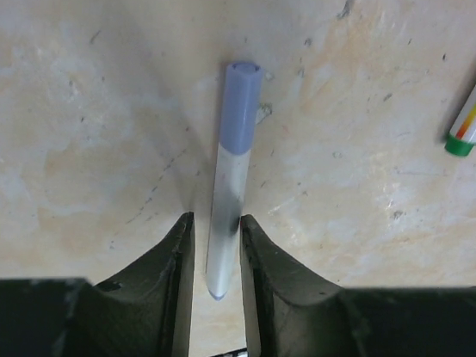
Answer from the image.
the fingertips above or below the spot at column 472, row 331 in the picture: above
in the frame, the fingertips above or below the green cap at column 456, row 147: below
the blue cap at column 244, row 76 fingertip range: 7 cm
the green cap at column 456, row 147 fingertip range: 10 cm
